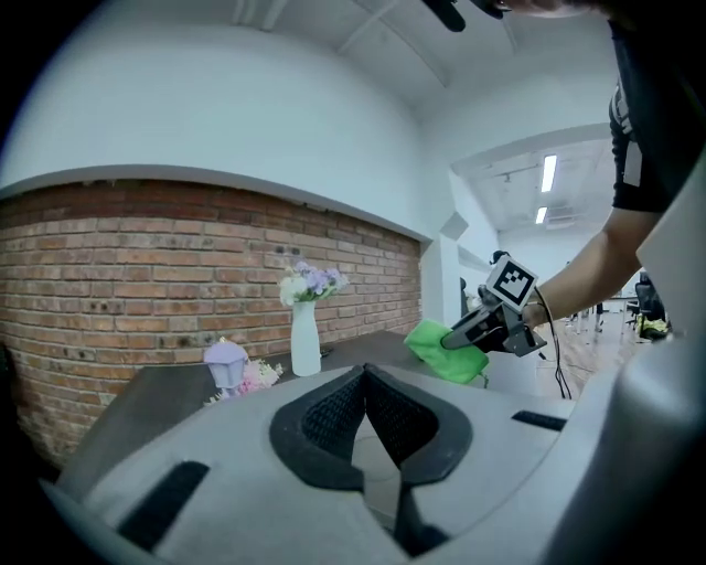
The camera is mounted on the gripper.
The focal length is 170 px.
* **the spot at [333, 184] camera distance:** 69.5 centimetres
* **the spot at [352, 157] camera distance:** 77.2 centimetres
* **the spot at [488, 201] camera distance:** 299.7 centimetres
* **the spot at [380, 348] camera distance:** 73.1 centimetres
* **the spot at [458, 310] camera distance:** 140.1 centimetres
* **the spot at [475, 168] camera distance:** 119.1 centimetres
